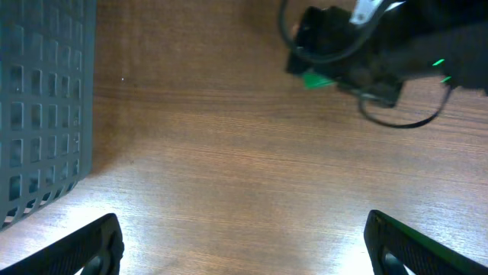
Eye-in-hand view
<question>Would a move to the left bring the gripper in line with the grey basket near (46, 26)?</question>
<answer>Yep</answer>
<question>I want to know how far the grey basket is from the camera. Give it in metres. Leave out the unit.</question>
<answer>0.269</answer>
<question>What vertical jog, in the gripper's own frame, puts the fingertips in line with the grey basket in metres? Leave out the unit. Use signs: + is up.</question>
<answer>+0.064</answer>
